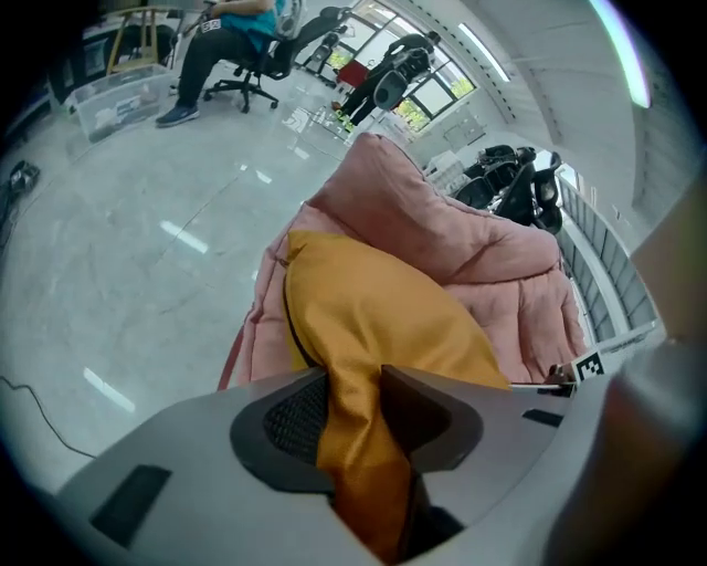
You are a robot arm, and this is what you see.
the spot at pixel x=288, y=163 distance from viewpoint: 93.0cm
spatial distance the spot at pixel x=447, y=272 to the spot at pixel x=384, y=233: 23.1cm
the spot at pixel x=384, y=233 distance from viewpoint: 29.6cm
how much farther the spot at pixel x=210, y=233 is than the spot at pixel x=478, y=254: 15.0cm
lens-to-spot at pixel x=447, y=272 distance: 40.7cm
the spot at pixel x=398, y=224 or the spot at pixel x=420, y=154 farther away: The spot at pixel x=420, y=154
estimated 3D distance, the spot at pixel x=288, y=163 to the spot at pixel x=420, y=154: 404.1cm
